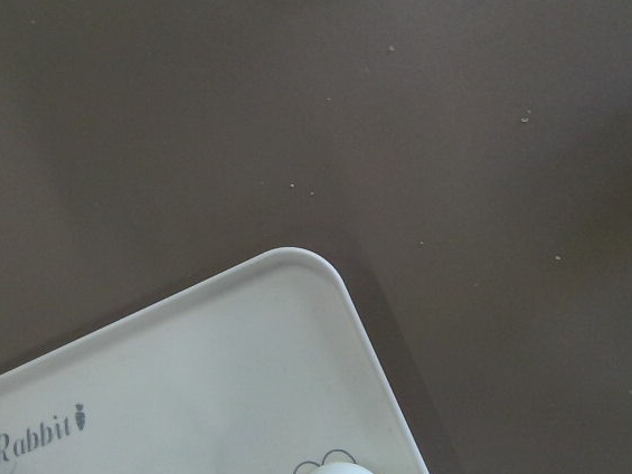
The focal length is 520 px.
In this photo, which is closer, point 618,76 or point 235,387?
point 618,76

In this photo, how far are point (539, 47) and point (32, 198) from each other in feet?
1.06

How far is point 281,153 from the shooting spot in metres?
0.31

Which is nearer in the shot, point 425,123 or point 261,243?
point 425,123

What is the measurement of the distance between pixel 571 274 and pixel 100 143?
291 mm

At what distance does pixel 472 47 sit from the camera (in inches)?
11.25

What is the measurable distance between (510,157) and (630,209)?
6.8cm

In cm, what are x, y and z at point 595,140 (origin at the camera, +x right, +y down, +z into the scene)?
(15.0, -5.2, 27.5)

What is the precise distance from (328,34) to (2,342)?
290 mm

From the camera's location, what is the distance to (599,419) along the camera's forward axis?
0.909 feet

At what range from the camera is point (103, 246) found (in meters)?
0.33

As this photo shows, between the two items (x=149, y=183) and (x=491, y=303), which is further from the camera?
(x=149, y=183)

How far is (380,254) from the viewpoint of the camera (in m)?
0.30

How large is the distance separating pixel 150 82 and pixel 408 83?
15.9 centimetres

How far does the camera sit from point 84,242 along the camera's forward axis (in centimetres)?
33.4

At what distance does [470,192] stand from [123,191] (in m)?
0.21

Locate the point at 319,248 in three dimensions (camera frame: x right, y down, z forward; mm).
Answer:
(2, 7, 305)

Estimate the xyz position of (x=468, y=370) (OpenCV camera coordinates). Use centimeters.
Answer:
(8.6, 7.5, 29.0)

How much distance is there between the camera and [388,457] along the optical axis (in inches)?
11.74

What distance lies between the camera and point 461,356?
0.953ft

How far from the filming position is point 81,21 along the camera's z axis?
332 mm
